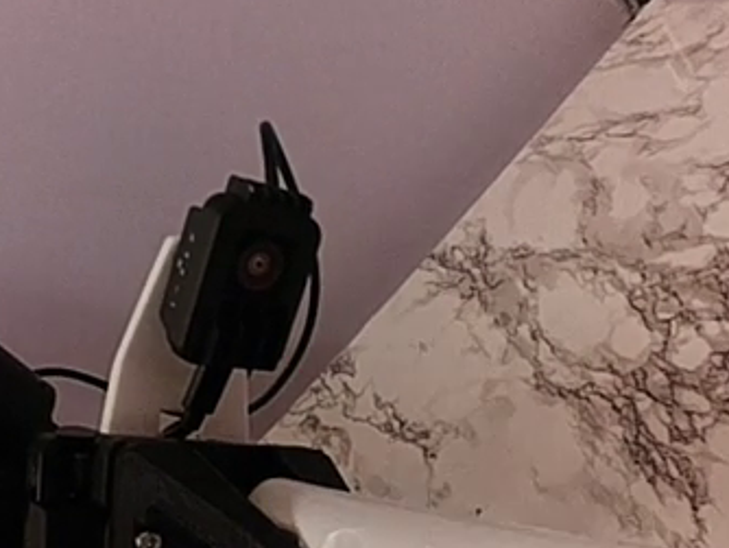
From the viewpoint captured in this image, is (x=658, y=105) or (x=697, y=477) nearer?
(x=697, y=477)

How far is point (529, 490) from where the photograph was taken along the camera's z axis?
39.0 cm

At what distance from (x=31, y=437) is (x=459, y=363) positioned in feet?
1.048

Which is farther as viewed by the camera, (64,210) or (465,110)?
(465,110)

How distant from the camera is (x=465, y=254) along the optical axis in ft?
1.960

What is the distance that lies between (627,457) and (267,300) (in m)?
0.233

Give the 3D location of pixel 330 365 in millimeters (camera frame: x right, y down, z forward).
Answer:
(-28, 76, 624)

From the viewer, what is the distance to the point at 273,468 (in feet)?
0.694

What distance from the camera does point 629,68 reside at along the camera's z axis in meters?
0.614

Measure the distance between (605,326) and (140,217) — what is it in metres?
0.385

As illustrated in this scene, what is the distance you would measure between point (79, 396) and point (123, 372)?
17.47 inches

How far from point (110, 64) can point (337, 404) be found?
33.1 cm

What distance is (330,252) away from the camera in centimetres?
68.6

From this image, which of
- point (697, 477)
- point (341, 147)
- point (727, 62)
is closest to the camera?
point (697, 477)

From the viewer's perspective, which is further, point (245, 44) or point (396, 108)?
point (396, 108)

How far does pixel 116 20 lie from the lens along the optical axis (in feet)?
1.873

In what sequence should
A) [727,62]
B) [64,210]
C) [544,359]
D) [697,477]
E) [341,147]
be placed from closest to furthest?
[697,477]
[544,359]
[727,62]
[64,210]
[341,147]

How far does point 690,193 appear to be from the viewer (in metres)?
0.460

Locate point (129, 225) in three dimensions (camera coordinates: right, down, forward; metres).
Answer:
(-0.196, -0.042, 0.611)

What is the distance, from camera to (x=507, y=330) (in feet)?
1.633

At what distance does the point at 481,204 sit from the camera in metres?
0.635

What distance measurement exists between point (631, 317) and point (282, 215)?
0.283 m

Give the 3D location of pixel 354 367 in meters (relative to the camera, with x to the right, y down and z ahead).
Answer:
(-0.008, 0.074, 0.596)
